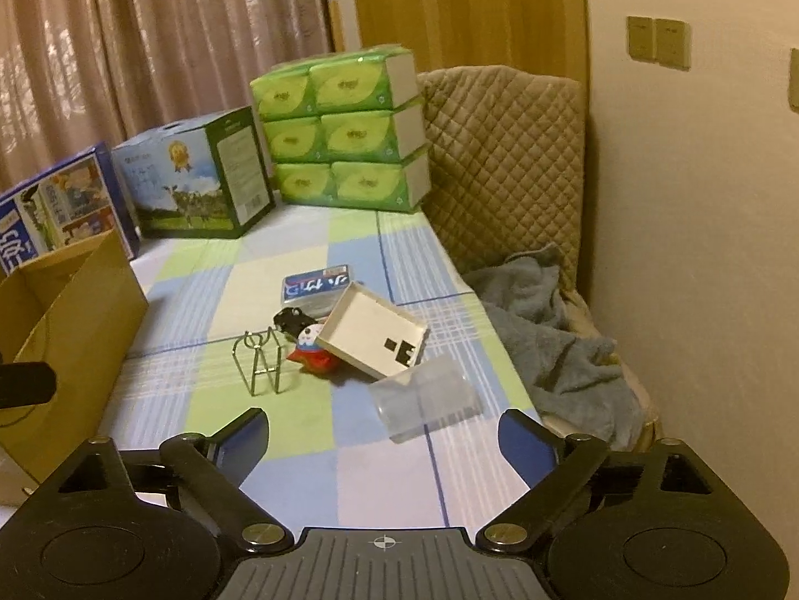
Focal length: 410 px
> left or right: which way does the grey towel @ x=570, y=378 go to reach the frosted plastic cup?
left
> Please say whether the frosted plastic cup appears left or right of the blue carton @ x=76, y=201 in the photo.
right
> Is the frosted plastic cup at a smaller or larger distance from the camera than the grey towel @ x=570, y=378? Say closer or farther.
closer
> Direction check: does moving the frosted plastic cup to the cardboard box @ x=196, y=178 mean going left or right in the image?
left
